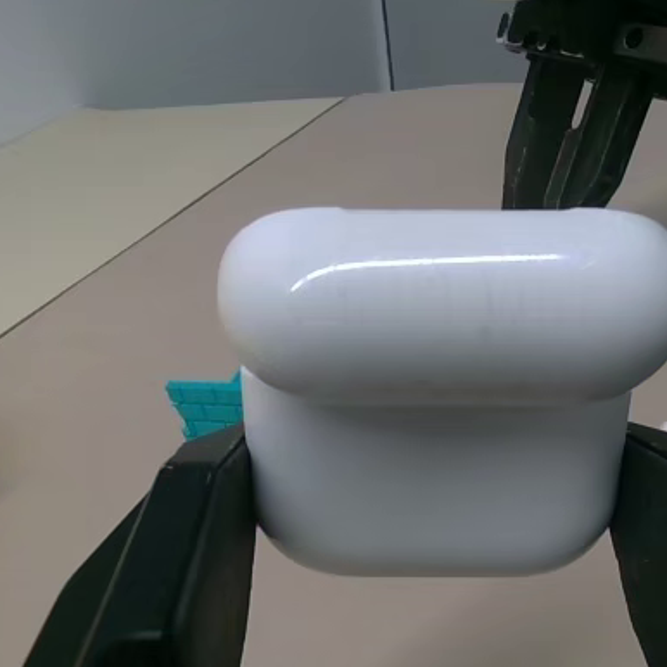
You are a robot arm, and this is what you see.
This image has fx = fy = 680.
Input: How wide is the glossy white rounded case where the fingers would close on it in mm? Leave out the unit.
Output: 45
